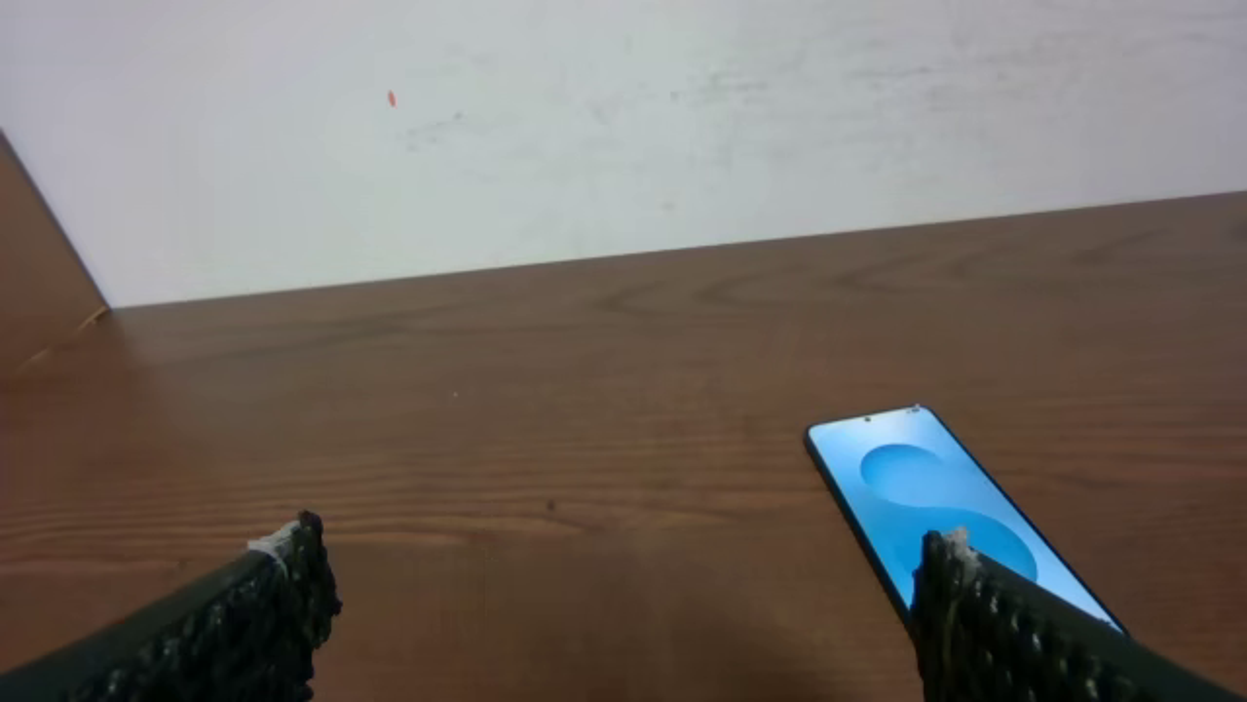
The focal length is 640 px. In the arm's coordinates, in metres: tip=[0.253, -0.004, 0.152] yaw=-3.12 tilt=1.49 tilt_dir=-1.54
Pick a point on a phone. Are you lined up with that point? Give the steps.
Phone: at (910, 486)
Where the gripper would land if lowered vertically: below the image
Gap right in the image ≈ 0.123 m
Gap up in the image ≈ 0.166 m
Image right, in the arm's axes = (cos(yaw), sin(yaw)) = (cos(-3.12), sin(-3.12)) = (-1.000, -0.022)
Image up, in the arm's axes = (-sin(yaw), cos(yaw)) = (0.022, -1.000)
Move = gap right * image right + gap up * image up = 0.123 * (-1.000, -0.022) + 0.166 * (0.022, -1.000) = (-0.119, -0.169) m
Goal = tip + move = (0.253, -0.004) + (-0.119, -0.169) = (0.134, -0.173) m
Distance to move = sqrt((-0.119)^2 + (-0.169)^2) = 0.207 m
Lined up (within 0.02 m)? 0.207 >= 0.02, so no
